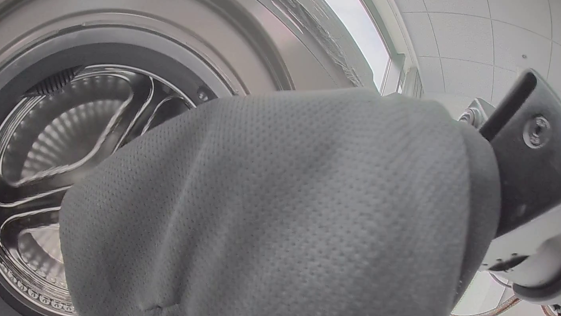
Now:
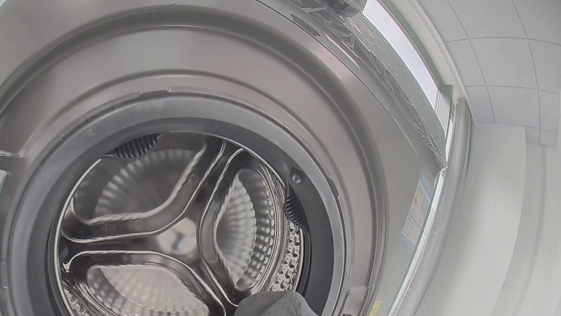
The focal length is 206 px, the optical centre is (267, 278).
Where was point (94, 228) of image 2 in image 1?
[21, 189]
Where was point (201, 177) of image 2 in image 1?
[126, 127]
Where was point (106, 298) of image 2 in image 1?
[38, 263]
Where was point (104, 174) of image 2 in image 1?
[32, 133]
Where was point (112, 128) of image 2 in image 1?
moved
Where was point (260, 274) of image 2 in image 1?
hidden
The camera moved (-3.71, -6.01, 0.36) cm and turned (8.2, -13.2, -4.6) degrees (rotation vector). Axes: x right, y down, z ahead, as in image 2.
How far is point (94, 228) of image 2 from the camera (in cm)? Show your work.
In image 1: (21, 189)
Lens distortion: too large to triangulate
Depth: about 32.5 cm
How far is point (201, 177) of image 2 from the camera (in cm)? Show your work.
In image 1: (126, 127)
Lens distortion: too large to triangulate
Depth: about 38.8 cm
